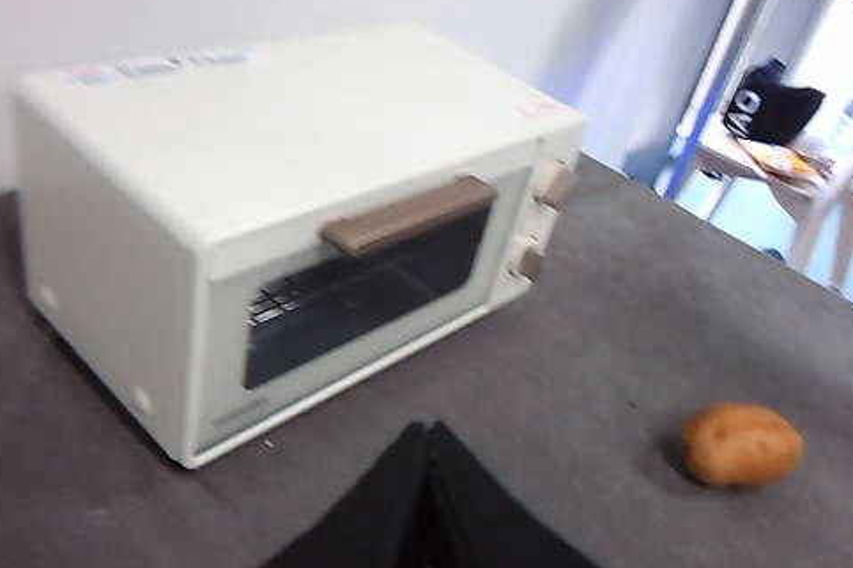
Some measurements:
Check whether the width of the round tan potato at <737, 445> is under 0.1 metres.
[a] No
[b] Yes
[b]
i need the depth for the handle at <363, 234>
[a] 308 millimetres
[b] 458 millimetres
[b]
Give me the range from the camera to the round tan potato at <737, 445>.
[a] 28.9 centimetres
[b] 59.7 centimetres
[b]
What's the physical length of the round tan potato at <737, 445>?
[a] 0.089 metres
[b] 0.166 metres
[a]
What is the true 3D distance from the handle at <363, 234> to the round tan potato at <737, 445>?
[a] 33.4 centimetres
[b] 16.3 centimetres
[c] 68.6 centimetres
[a]
